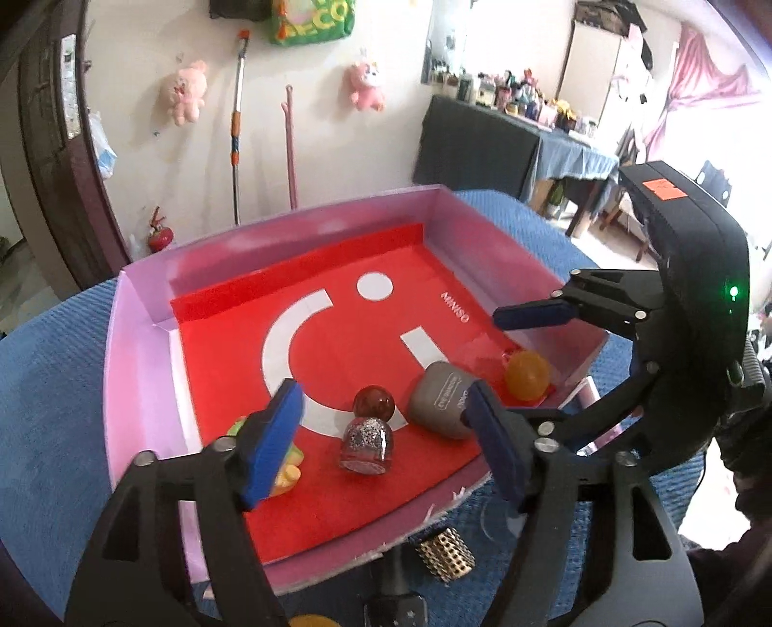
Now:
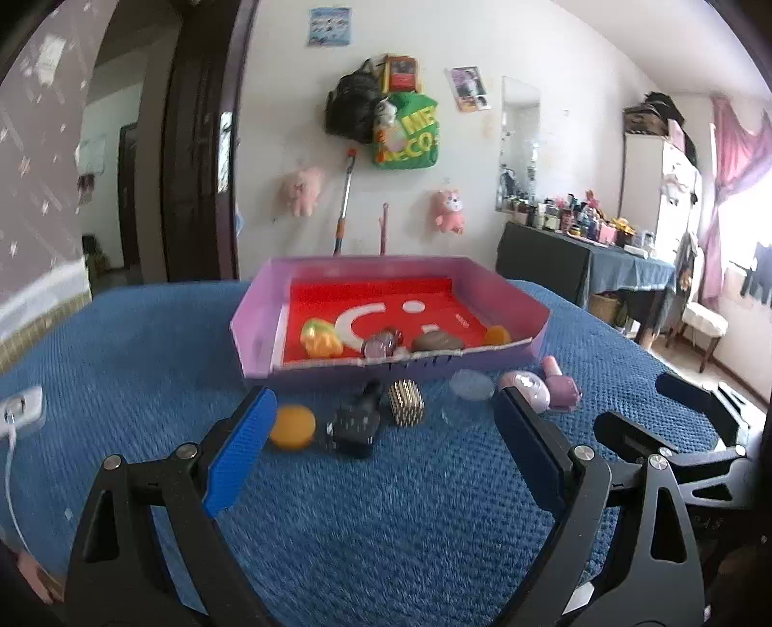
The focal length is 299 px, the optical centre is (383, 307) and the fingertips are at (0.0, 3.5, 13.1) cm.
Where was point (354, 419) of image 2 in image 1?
[396, 620]
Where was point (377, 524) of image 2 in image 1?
out of view
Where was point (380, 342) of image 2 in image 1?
[375, 445]
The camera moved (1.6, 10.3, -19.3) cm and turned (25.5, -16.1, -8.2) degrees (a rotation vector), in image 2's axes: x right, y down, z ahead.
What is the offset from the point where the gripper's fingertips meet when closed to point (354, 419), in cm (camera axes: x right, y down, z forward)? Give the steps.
In image 1: (396, 620)
Lens distortion: too large to triangulate
Depth by eye ≈ 20.5 cm
Right of the camera ≈ -2.1 cm
Down from the camera ≈ 8.1 cm
Offset = (right, down, depth) − fingertips = (-2.1, 8.1, 20.5) − (0.0, 3.5, 13.1) = (-2.1, 4.6, 7.4) cm
Between the fingers? no
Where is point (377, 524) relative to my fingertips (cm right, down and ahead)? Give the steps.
In image 1: out of view, so can't triangulate
Depth by eye ≈ 14.4 cm
Right of the camera ≈ -0.4 cm
Down from the camera ≈ 13.0 cm
Offset = (right, down, depth) − fingertips = (-0.4, 13.0, 14.4) − (0.0, 3.5, 13.1) = (-0.4, 9.5, 1.3) cm
Between the fingers? no
